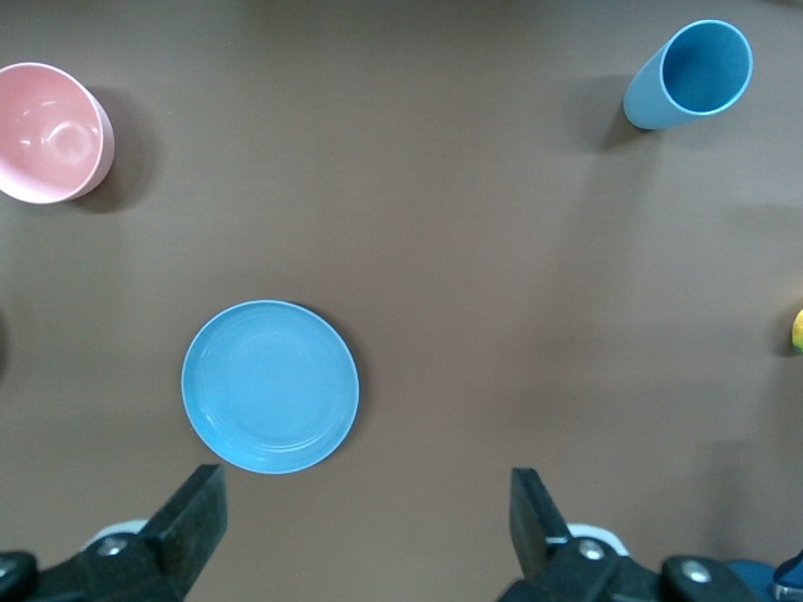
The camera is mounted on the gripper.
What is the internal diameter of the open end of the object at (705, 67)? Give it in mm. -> around 75 mm
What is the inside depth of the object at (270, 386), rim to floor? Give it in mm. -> around 16 mm
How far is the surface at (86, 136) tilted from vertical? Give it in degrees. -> around 83°
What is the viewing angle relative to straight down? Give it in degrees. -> around 7°
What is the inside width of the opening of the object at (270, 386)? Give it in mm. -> around 188 mm
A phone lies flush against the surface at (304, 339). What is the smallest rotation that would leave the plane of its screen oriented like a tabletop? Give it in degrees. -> around 6°
